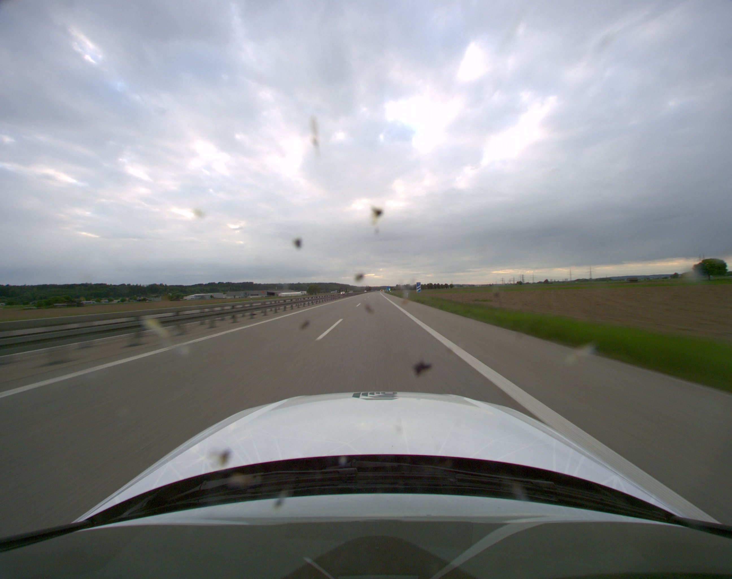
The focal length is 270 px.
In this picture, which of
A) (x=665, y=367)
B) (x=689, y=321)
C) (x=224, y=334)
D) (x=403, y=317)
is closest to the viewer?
(x=665, y=367)

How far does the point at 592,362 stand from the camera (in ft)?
18.3

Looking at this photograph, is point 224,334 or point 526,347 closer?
point 526,347

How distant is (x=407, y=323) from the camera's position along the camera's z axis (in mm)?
12573

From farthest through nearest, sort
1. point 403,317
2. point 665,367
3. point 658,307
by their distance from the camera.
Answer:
1. point 658,307
2. point 403,317
3. point 665,367

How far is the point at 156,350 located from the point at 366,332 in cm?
624

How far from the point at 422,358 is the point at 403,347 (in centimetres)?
119

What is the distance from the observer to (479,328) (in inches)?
420

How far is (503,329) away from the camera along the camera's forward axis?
10.2 m

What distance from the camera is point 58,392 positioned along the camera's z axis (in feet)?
14.2

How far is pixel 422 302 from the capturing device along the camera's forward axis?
101 ft

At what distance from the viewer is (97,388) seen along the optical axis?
4.46 m

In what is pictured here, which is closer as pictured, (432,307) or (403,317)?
(403,317)

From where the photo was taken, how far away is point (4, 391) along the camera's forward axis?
4.39 meters

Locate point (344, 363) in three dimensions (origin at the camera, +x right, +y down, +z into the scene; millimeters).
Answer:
(-571, 1572, 5788)

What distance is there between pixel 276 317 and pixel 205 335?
7.08 meters

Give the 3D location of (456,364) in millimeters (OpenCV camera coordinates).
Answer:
(1743, 1550, 5603)

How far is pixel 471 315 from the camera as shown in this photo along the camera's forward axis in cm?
1472

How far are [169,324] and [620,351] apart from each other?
12.8 meters

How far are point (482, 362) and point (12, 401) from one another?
25.3 feet

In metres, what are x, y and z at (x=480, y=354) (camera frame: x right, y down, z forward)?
(2.53, 1.53, 6.36)

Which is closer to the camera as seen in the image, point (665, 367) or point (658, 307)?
point (665, 367)

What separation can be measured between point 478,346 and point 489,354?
104 cm
